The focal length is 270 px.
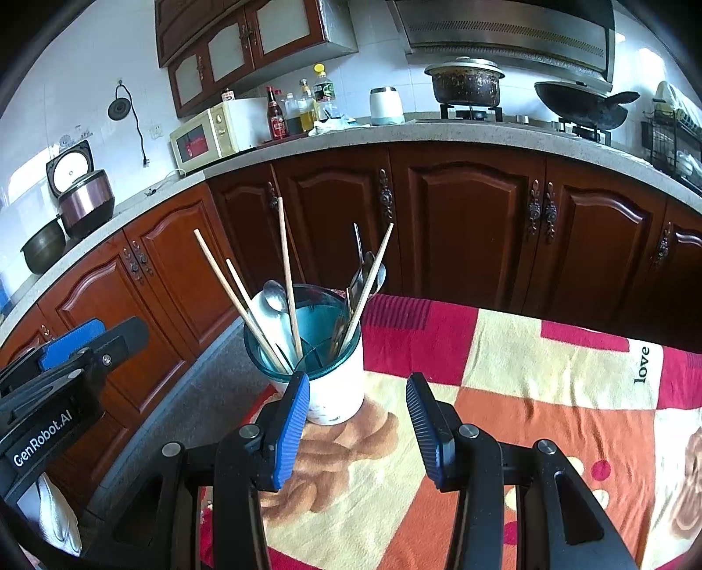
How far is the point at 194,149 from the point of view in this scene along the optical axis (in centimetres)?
104.8

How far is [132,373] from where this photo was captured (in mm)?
779

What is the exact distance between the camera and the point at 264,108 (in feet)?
3.42

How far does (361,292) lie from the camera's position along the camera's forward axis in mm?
251

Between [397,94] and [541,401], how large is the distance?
2.875 ft

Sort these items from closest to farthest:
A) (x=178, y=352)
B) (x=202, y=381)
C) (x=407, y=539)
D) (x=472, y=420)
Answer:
(x=407, y=539) → (x=472, y=420) → (x=178, y=352) → (x=202, y=381)

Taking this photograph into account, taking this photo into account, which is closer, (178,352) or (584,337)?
(584,337)

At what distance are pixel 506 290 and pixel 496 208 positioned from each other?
25.2 centimetres

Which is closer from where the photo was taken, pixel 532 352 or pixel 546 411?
pixel 546 411

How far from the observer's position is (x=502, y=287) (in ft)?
2.33

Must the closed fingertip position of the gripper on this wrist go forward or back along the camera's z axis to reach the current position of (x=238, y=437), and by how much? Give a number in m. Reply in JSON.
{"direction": "back", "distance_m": 0.057}

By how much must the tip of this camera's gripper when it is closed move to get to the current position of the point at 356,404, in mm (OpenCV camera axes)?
(2, 76, 186)

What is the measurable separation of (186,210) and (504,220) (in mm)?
1118

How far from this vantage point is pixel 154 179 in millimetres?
1085

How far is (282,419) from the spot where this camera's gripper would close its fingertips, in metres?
0.05

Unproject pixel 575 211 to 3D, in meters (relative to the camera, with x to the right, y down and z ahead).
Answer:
(0.549, -0.245, 0.465)

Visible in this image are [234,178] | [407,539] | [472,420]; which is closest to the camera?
[407,539]

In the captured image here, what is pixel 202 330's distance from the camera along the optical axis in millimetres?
1089

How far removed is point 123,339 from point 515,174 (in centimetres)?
72.4

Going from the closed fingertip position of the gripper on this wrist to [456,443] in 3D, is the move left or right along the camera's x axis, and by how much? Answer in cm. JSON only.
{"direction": "right", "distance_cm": 3.2}

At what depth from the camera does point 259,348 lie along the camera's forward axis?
0.28 m

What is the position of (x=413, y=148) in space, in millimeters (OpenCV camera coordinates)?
(150, -404, 571)

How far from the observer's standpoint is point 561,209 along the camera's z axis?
48.4 centimetres

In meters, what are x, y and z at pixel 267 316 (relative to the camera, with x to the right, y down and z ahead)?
(-0.095, 0.006, 0.290)

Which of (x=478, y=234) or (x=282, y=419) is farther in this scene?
(x=478, y=234)

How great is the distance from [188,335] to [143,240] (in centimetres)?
45.6

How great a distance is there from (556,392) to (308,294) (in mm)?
346
